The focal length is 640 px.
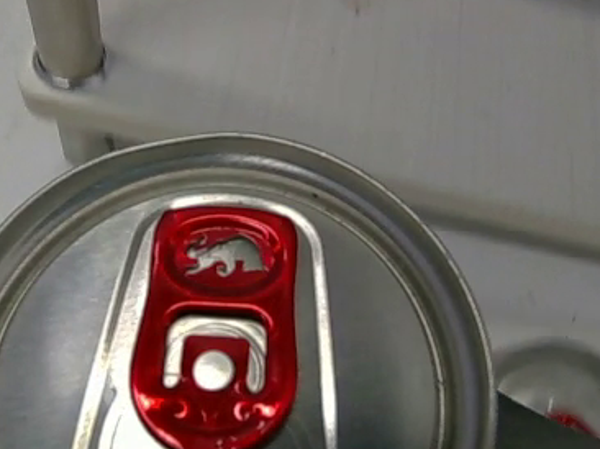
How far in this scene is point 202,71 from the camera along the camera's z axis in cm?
26.4

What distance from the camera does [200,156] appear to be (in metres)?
0.079

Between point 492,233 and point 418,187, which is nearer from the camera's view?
point 418,187

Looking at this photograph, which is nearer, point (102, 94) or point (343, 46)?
point (102, 94)

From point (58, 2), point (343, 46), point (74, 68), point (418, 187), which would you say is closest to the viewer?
point (58, 2)

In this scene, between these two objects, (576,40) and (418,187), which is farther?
(576,40)

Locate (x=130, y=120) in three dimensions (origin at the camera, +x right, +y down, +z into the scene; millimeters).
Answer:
(-67, -41, 251)

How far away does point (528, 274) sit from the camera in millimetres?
330

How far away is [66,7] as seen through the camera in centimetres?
21.8

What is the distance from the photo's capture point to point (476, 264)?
1.070ft

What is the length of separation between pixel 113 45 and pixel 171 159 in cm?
20.2

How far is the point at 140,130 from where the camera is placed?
0.254 meters

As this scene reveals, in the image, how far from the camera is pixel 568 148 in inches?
11.23

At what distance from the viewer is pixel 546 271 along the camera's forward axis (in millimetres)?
333

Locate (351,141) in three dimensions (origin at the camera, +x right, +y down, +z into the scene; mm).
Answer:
(21, -34, 264)

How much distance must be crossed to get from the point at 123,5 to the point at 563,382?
264mm

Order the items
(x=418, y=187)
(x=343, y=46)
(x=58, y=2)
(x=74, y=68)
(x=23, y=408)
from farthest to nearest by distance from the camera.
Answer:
1. (x=343, y=46)
2. (x=418, y=187)
3. (x=74, y=68)
4. (x=58, y=2)
5. (x=23, y=408)

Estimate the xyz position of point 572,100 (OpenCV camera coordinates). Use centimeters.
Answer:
(12.4, -5.6, 29.8)

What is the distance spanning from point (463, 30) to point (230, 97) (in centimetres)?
11.9

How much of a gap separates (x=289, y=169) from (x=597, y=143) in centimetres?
25.0

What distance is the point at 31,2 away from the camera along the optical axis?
0.217 meters

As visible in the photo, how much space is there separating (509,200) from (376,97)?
70mm

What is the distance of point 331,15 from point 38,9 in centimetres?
12.9
